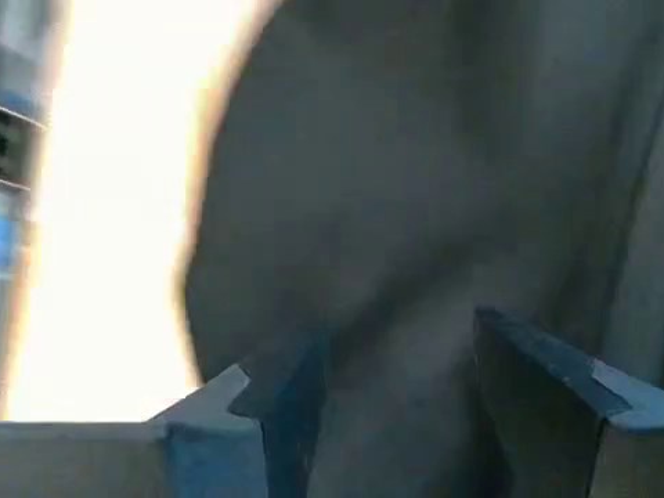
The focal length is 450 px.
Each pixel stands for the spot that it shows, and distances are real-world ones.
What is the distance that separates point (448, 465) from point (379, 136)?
16.2 cm

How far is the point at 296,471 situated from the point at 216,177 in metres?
0.210

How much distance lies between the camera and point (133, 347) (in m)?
0.264

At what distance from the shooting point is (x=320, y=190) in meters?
0.237

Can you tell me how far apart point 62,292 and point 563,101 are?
0.301 metres

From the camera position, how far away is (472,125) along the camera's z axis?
0.707 ft

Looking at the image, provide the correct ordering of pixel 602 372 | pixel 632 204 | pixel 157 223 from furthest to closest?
pixel 157 223 → pixel 632 204 → pixel 602 372

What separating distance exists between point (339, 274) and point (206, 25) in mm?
175

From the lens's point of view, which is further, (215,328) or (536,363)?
(215,328)

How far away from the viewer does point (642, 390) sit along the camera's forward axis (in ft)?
0.201

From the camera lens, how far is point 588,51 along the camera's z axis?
0.658 ft

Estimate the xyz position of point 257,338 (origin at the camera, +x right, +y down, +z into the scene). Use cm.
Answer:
(-3.9, 4.7, 23.9)

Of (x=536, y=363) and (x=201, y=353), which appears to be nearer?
(x=536, y=363)

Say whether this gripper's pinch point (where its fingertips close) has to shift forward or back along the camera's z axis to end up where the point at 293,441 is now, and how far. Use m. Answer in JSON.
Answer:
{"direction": "back", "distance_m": 0.036}

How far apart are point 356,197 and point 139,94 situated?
15.9 cm

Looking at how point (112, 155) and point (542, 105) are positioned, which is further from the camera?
point (112, 155)

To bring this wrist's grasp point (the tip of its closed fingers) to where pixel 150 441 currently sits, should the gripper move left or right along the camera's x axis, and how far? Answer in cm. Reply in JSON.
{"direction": "left", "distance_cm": 3.2}

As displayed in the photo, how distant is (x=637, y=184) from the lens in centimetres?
19.1

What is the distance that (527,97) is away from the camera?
207 millimetres

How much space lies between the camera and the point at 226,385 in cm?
6.8

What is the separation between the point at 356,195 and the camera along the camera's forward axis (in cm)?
23.0

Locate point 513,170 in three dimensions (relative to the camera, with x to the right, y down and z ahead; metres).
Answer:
(0.087, -0.037, 0.207)

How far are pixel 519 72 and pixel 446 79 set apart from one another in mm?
35

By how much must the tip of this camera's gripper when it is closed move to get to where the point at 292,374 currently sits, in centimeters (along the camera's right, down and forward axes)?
(-2.4, 0.1, -3.7)

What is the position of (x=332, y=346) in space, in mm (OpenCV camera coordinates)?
(1, 49, 225)

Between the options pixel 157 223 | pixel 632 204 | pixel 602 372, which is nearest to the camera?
pixel 602 372

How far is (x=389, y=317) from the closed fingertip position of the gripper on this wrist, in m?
0.112
